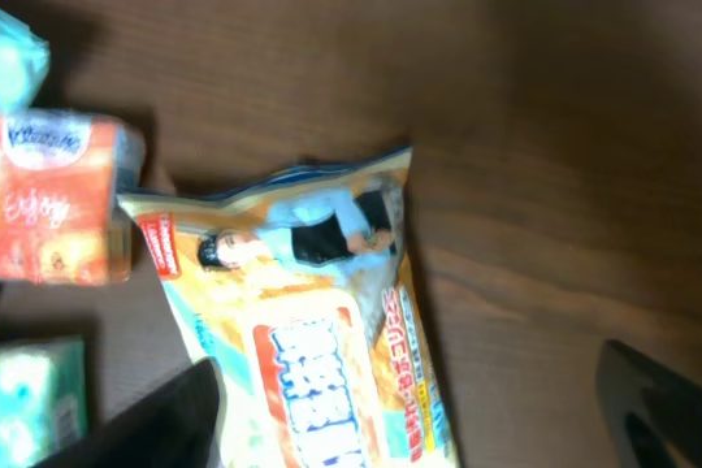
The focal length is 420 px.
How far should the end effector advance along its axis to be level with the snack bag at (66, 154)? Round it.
4 inches
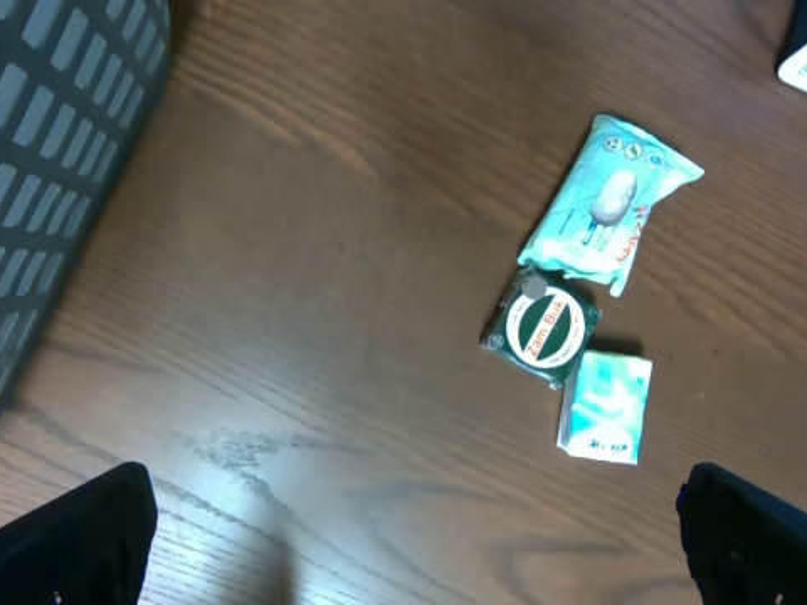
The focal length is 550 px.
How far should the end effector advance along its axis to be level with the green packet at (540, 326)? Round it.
10 inches
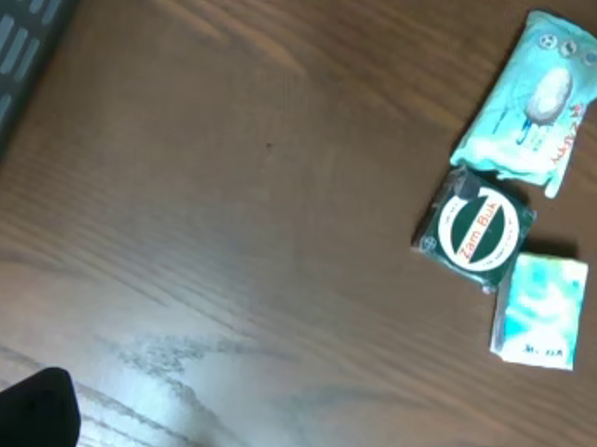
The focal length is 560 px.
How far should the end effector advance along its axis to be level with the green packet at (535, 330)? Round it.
9 inches
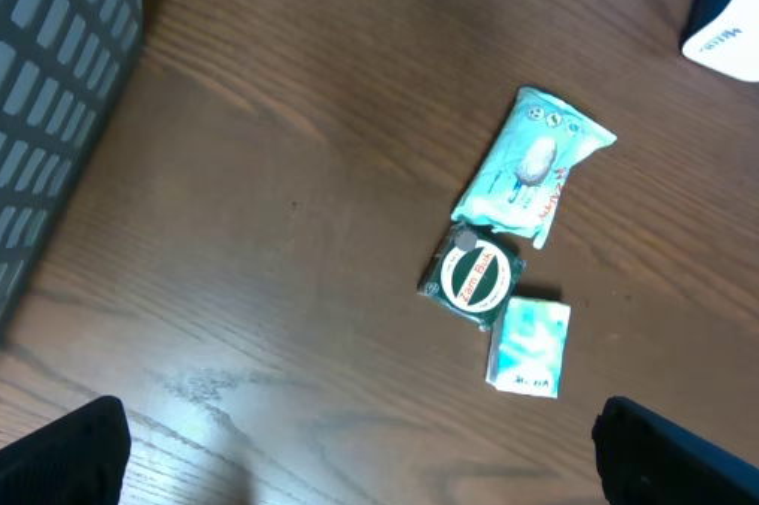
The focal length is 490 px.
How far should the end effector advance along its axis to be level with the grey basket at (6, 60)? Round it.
6 inches
